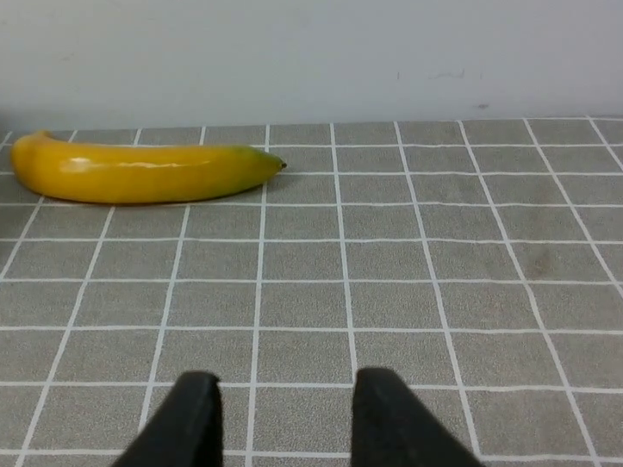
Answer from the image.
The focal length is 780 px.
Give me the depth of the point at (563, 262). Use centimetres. 44.3 centimeters
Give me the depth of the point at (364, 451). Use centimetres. 10.8 centimeters
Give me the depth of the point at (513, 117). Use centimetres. 61.3 centimeters
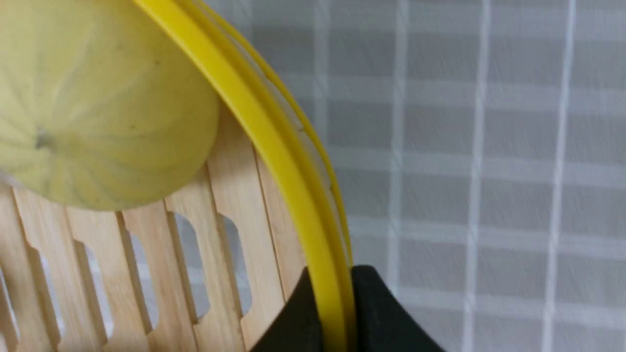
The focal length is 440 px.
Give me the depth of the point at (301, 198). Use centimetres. 8.0 centimeters
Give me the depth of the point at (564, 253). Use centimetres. 24.0 centimeters
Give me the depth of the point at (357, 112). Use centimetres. 24.4 centimeters
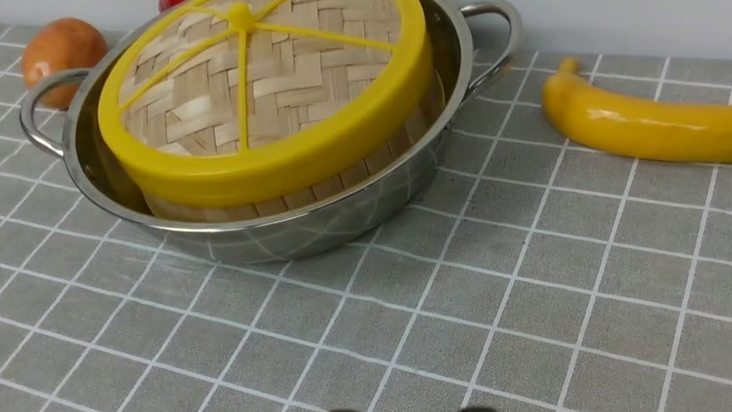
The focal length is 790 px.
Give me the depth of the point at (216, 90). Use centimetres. 49.2 centimeters
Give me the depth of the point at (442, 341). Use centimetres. 44.8 centimeters
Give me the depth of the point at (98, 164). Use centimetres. 53.4 centimeters
